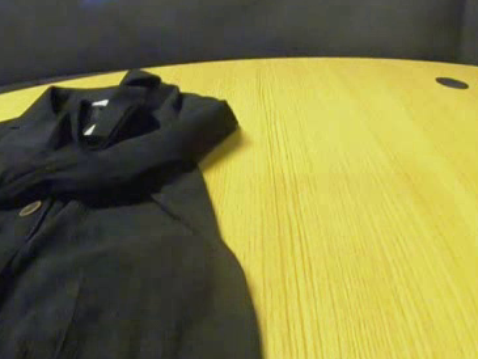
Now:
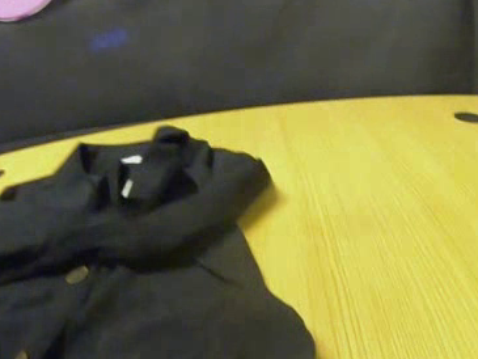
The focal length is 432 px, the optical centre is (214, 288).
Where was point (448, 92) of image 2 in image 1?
[433, 59]
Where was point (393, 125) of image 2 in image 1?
[372, 84]
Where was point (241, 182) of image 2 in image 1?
[203, 122]
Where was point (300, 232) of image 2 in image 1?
[261, 175]
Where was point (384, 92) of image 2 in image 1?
[368, 54]
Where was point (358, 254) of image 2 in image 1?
[317, 200]
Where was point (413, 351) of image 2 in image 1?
[364, 298]
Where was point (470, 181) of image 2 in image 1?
[444, 141]
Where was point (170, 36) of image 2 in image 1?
out of view
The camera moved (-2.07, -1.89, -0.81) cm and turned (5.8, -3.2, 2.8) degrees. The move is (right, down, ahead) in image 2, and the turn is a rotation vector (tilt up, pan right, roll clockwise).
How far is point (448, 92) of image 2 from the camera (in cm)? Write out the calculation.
Match in image 1: (433, 59)
Lens distortion: too large to triangulate
Depth ≈ 68.2 cm
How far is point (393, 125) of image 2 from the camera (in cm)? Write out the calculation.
Match in image 1: (372, 84)
Lens distortion: too large to triangulate
Depth ≈ 58.0 cm
